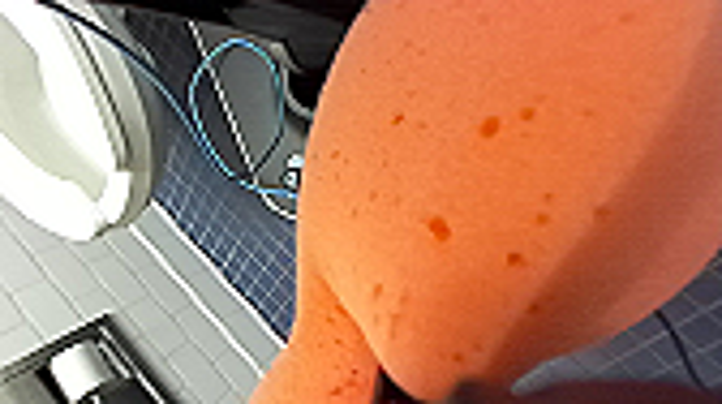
Find any floor. Give the pixel, then the depth in centimeters. It may not be in the frame, in which case answer null.
<225, 242>, 101 centimeters
For the log: distance between the point at <165, 285> and the point at <290, 238> in centimeters?
Around 39 centimeters, point to point.
